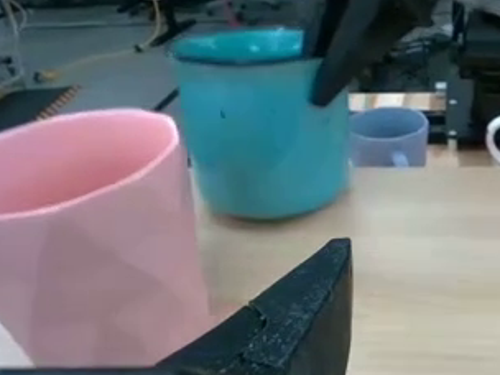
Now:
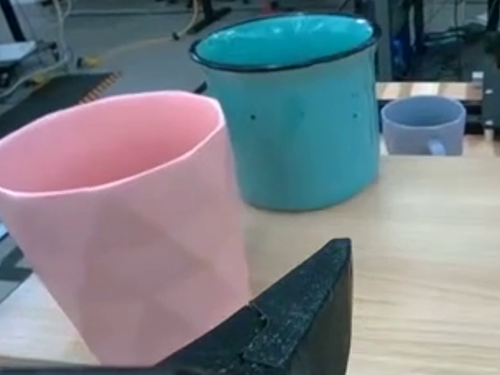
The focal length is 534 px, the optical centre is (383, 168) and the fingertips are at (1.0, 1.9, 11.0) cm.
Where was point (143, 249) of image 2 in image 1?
[97, 271]
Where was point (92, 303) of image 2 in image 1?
[43, 328]
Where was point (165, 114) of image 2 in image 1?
[119, 133]
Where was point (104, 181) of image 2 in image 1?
[55, 202]
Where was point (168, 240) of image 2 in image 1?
[122, 262]
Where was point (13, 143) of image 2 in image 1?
out of view
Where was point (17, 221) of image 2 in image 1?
out of view
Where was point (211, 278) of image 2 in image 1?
[170, 299]
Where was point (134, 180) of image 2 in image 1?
[86, 200]
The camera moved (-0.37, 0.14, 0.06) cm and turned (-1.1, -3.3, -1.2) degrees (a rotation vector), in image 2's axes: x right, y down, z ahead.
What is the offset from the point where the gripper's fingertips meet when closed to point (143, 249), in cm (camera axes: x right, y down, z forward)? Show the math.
Match in image 1: (97, 271)
Lens distortion: small
Corrected for the turn = (97, 271) rotated by (1.1, 3.3, 1.2) degrees = (134, 252)
Parallax in x = 134 - 143 = -9 px, too small to triangulate
Depth ~ 19.4 cm
Right of the camera = (x - centre x) * depth / focal length = (143 - 383) * 19.4 / 534 = -8.7 cm
Down from the camera = (y - centre y) * depth / focal length = (249 - 168) * 19.4 / 534 = 2.9 cm
Offset = (right, down, depth) - fingertips = (-8.7, 2.9, 19.4) - (1.0, 1.9, 11.0) = (-9.7, 1.0, 8.4) cm
Would closing now pinch that exact spot? no
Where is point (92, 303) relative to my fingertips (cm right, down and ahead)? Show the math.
Match in image 1: (43, 328)
Lens distortion: small
Corrected for the turn = (43, 328) rotated by (1.1, 3.3, 1.2) degrees = (83, 305)
Parallax in x = 83 - 92 = -9 px, too small to triangulate
Depth ~ 20.4 cm
Right of the camera = (x - centre x) * depth / focal length = (92 - 383) * 20.4 / 534 = -11.1 cm
Down from the camera = (y - centre y) * depth / focal length = (303 - 168) * 20.4 / 534 = 5.2 cm
Offset = (right, down, depth) - fingertips = (-11.1, 5.2, 20.4) - (1.0, 1.9, 11.0) = (-12.1, 3.3, 9.4) cm
Would closing now pinch that exact spot? no
